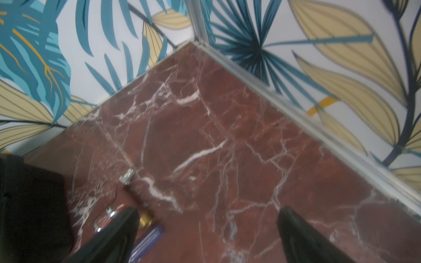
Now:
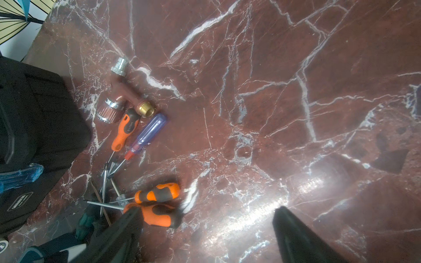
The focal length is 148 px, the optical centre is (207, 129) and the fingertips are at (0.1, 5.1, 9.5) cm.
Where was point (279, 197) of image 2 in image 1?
out of view
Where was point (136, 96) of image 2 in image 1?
[137, 204]
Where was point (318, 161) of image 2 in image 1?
out of view
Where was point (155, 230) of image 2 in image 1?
out of view
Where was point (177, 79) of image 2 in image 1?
[177, 192]
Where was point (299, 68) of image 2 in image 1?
[273, 194]
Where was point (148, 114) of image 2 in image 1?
[146, 226]
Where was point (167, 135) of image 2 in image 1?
[161, 249]
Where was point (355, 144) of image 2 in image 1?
out of view
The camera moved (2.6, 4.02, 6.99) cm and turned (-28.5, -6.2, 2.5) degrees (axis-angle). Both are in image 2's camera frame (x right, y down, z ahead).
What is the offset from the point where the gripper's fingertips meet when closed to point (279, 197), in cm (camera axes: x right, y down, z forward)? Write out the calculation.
In image 1: out of view, so can't triangulate
Estimated depth ~ 19.8 cm
Right of the camera ~ 9.7 cm
Down from the camera ~ 8.4 cm
Offset = (right, down, depth) - fingertips = (9.7, 8.4, 19.8) - (0.1, 5.1, 9.5) = (9.6, 3.3, 10.3) cm
Would closing now pinch that exact spot? no
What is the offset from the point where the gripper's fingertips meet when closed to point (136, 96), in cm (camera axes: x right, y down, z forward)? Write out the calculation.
In image 1: (137, 204)
Lens distortion: small, but non-square pixels can throw off triangulation
Estimated depth ~ 24.9 cm
Right of the camera ~ -11.9 cm
Down from the camera ~ -5.3 cm
Offset = (right, down, depth) - fingertips = (-11.9, -5.3, 24.9) - (0.1, 5.1, 9.5) = (-12.0, -10.4, 15.4) cm
Would closing now pinch that exact spot? no
